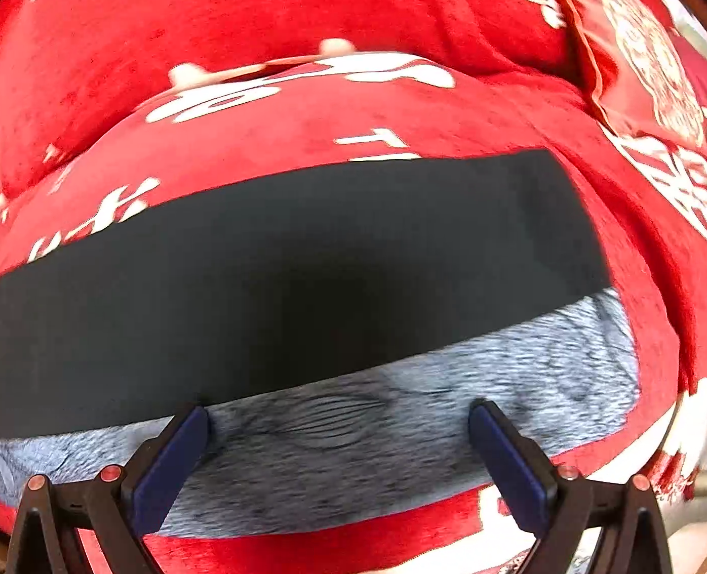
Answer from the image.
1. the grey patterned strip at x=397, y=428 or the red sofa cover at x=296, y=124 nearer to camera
the grey patterned strip
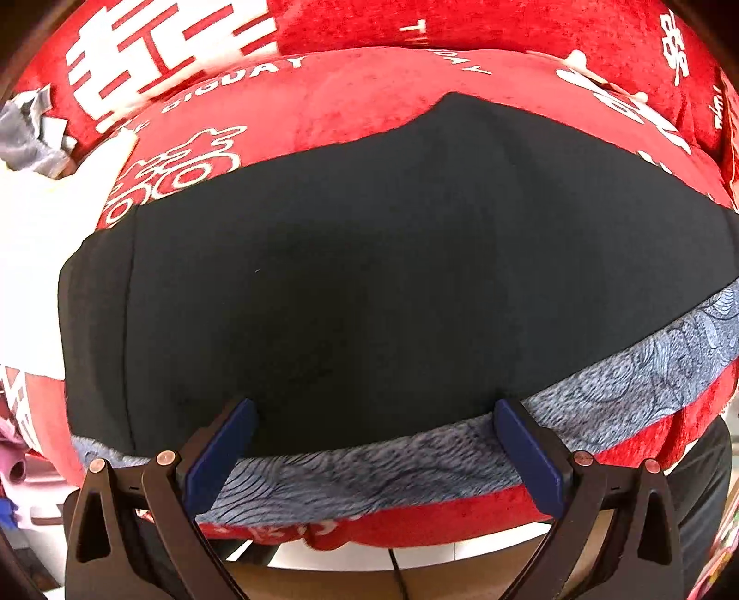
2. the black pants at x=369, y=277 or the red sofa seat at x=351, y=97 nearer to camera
the black pants
